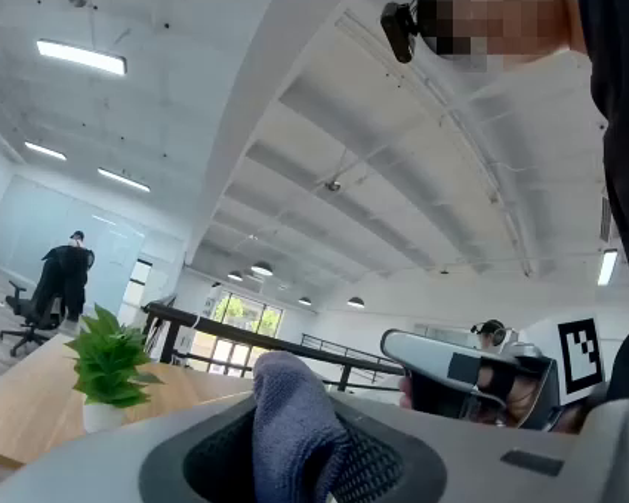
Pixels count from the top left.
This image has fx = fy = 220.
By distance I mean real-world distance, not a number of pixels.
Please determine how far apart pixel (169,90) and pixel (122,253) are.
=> roughly 3.81 m
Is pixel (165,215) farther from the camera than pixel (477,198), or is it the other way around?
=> It's pixel (165,215).
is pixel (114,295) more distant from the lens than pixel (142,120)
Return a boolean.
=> True
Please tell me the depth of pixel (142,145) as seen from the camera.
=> It's 3.81 m away.
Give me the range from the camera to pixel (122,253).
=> Maybe 4.20 m.
